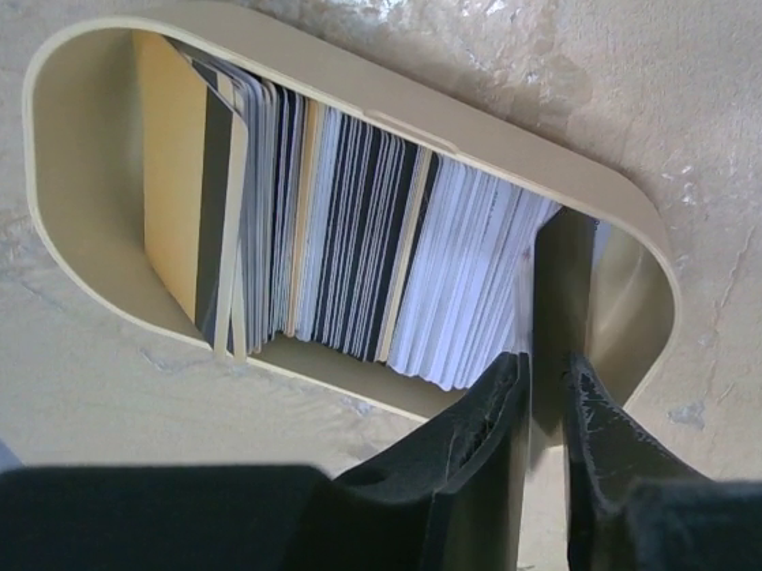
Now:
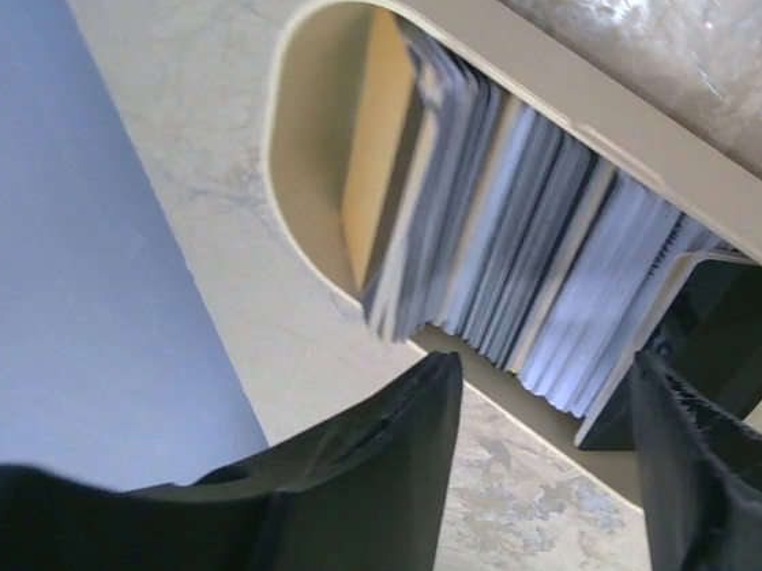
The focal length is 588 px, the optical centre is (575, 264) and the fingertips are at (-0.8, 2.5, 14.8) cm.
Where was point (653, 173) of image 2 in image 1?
[460, 149]
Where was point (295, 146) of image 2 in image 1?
[66, 191]
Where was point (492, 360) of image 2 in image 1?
[357, 355]
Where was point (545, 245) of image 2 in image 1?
[385, 228]
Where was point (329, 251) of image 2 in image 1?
[141, 292]
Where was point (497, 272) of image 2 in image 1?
[339, 266]
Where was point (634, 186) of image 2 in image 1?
[452, 162]
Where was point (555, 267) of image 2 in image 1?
[400, 248]
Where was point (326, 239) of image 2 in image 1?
[134, 280]
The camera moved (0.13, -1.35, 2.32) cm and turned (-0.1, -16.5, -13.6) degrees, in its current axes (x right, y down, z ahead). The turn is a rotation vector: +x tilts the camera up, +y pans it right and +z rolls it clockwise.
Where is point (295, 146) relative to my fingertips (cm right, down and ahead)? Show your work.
Match in image 1: (66, 191)
Lens distortion: small
Without the rotation = (66, 191) rotated by (0.1, 16.5, 13.6) degrees = (332, 122)
Disparity in x = 332 - 295 = 37 px
Pixels from centre = 332 - 575 = -243 px
Depth = (focal length * move right - pixels from centre * move ahead) / disparity = (588 * 0.13 - (-243) * 2.32) / 37 = (76.44 - (-563.76)) / 37 = 640.2 / 37 = 17.3 cm
Right of the camera = (x - centre x) * depth / focal length = (295 - 575) * 17.3 / 588 = -8.2 cm
Down from the camera = (y - centre y) * depth / focal length = (146 - 264) * 17.3 / 588 = -3.5 cm
From the fingertips = (right, down, depth) - fingertips = (-8.2, -3.5, 17.3) - (-0.8, 2.5, 14.8) = (-7.4, -6.0, 2.5) cm
Would closing now pinch that exact spot? no
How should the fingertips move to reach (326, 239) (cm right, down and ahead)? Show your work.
Match in image 1: (134, 280)
Lens distortion: too large to triangulate
Depth ~ 19.8 cm
Right of the camera = (x - centre x) * depth / focal length = (326 - 575) * 19.8 / 588 = -8.4 cm
Down from the camera = (y - centre y) * depth / focal length = (239 - 264) * 19.8 / 588 = -0.8 cm
From the fingertips = (right, down, depth) - fingertips = (-8.4, -0.8, 19.8) - (-0.8, 2.5, 14.8) = (-7.6, -3.3, 5.0) cm
Would closing now pinch that exact spot? no
